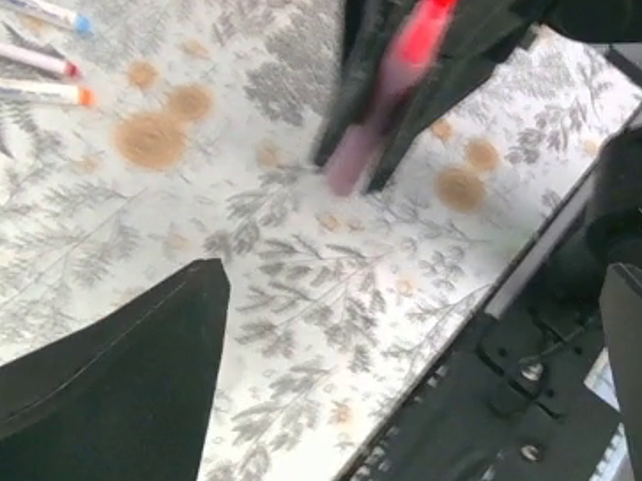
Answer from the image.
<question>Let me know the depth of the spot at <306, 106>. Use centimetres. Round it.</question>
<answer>56</answer>
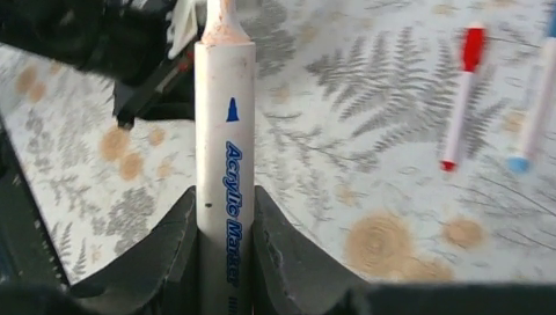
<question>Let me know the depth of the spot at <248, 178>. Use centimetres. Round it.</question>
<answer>11</answer>
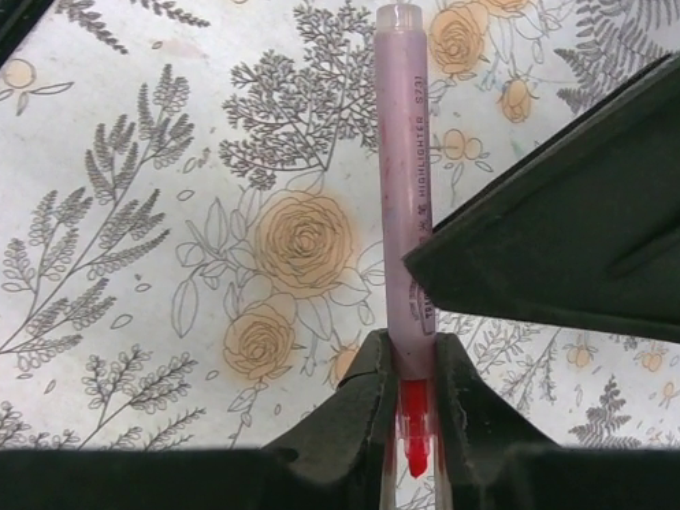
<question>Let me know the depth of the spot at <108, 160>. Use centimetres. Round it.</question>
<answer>20</answer>
